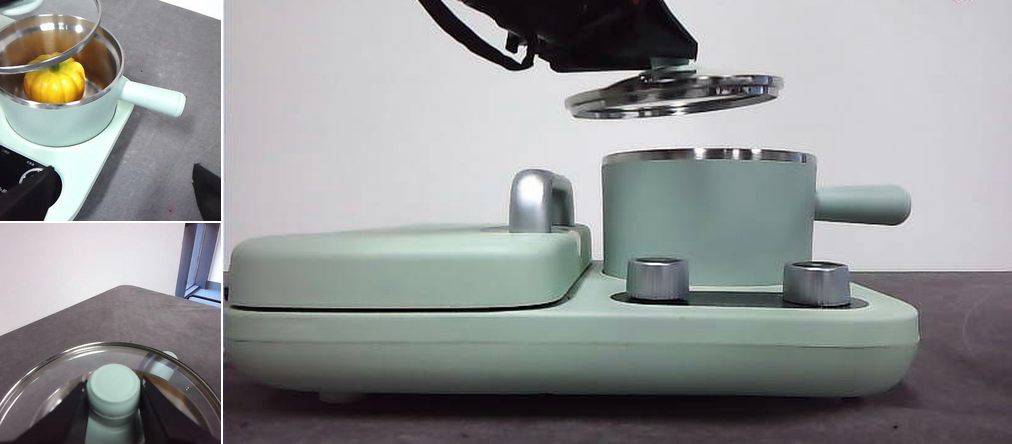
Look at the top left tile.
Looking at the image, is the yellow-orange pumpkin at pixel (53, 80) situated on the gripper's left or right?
Left, I think.
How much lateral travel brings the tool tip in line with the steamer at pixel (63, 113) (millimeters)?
63 millimetres left.
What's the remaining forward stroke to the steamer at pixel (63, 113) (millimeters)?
129 millimetres ahead.
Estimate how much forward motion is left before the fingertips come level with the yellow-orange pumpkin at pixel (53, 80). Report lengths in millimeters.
The yellow-orange pumpkin at pixel (53, 80): 191 millimetres.
